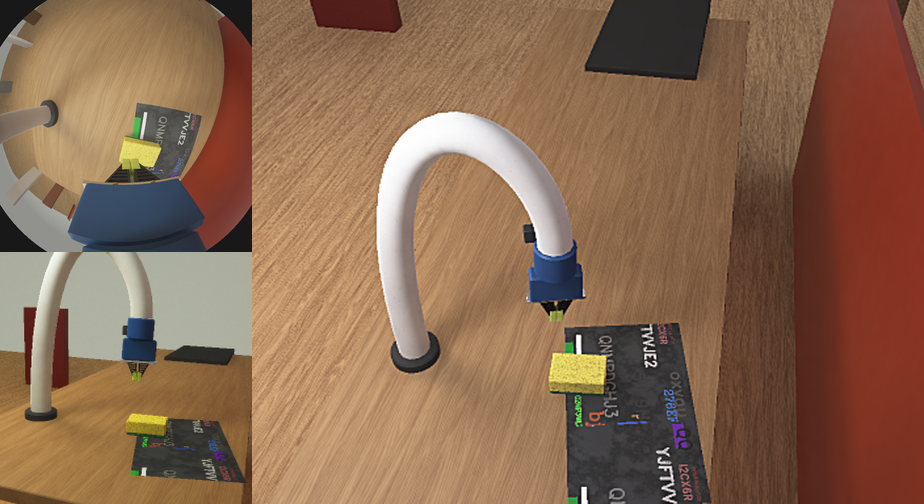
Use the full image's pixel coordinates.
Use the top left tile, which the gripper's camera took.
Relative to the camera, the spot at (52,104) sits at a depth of 21.2 cm.
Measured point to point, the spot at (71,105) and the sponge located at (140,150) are 22.5 cm apart.
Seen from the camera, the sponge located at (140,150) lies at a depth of 21.9 cm.
